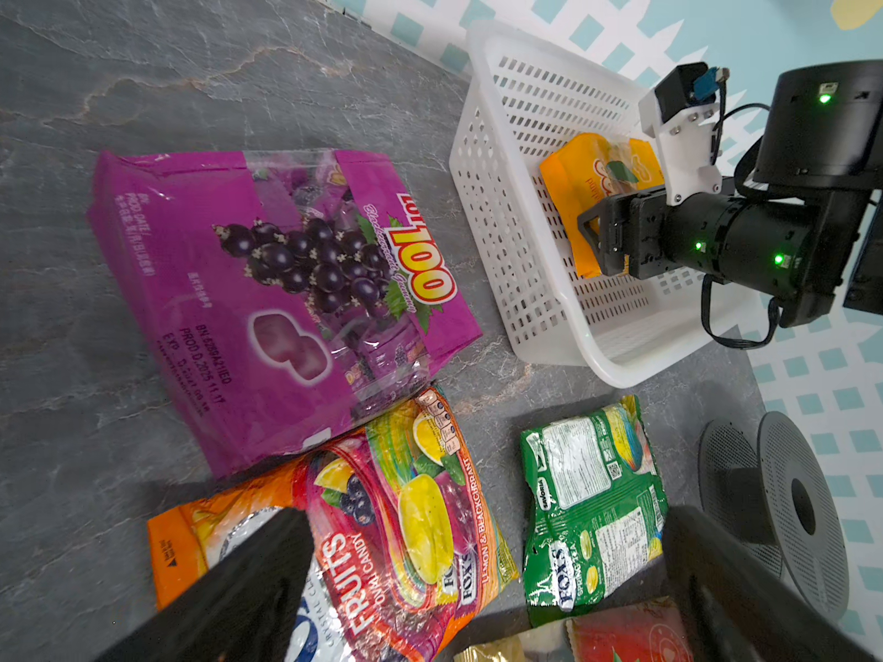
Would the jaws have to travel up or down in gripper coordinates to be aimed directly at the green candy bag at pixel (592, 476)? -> In the gripper frame, the vertical direction toward the green candy bag at pixel (592, 476) is down.
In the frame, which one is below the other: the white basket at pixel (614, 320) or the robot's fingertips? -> The robot's fingertips appear below the white basket at pixel (614, 320) in the frame.
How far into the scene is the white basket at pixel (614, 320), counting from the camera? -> It's roughly 422 millimetres from the lens.
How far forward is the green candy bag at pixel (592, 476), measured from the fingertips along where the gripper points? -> Roughly 156 millimetres.
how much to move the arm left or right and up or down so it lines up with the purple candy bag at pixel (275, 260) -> Slide 100 millimetres left and 31 millimetres up.
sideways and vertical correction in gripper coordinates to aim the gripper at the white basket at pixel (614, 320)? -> The sideways and vertical offset from the gripper's axis to the white basket at pixel (614, 320) is 151 millimetres right and 102 millimetres down.
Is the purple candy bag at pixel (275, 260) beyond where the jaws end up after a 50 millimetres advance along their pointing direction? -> yep
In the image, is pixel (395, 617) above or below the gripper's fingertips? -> In the image, pixel (395, 617) is below the gripper's fingertips.
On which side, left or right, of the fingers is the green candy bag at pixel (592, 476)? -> It's right for the green candy bag at pixel (592, 476).
